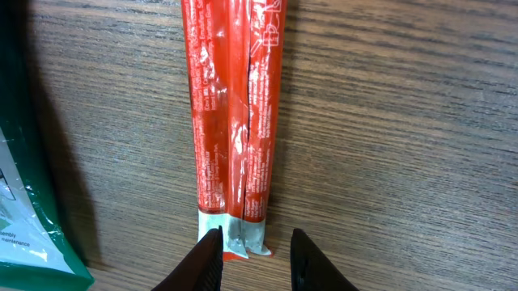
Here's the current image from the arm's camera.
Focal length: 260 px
The forward distance from the fingertips along the gripper's pointing direction to the green packet is 3.0 cm.
To center on the green packet, the arm must translate left.
